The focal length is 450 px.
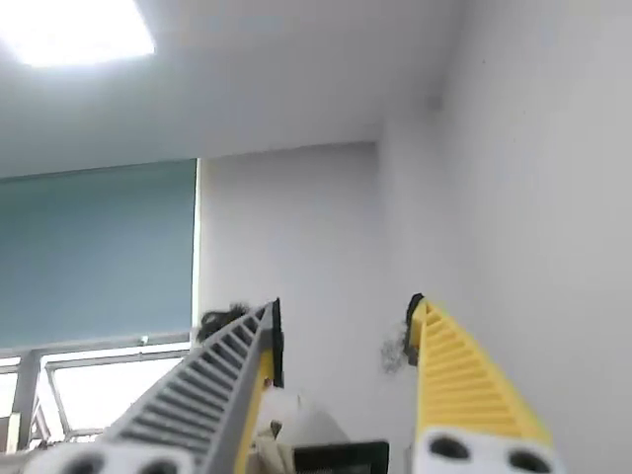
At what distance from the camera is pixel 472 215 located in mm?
1099

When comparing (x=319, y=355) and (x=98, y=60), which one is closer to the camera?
(x=98, y=60)

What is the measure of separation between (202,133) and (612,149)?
1.032m

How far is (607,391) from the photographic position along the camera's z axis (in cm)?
65.9

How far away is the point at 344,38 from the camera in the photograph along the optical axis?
1.017 meters

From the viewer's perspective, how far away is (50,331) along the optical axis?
1560 millimetres

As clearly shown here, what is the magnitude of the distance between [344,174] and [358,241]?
0.229m

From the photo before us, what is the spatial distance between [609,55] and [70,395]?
1739 mm

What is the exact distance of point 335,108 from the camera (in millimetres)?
1241

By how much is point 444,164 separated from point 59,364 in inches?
56.61

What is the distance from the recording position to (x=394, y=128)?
1268 mm

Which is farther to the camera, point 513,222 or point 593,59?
point 513,222

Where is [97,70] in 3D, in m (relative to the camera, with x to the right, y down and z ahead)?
(-0.497, -0.384, 1.078)

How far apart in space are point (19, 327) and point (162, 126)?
3.014 ft

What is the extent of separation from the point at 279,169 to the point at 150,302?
0.638 meters

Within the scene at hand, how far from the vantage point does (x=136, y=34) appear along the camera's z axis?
96.0 centimetres

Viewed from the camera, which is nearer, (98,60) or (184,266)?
(98,60)

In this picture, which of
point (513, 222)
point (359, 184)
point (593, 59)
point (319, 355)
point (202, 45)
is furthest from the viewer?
point (359, 184)

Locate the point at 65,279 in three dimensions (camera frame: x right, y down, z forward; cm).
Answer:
(-86.1, 17.4, 162.1)

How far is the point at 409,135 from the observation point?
1.256 m

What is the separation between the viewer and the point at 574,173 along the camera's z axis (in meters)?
0.704

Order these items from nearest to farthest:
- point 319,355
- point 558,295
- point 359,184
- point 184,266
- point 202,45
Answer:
point 558,295 → point 202,45 → point 319,355 → point 359,184 → point 184,266

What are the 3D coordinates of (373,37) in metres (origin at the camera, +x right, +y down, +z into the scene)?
(0.154, -0.439, 1.018)
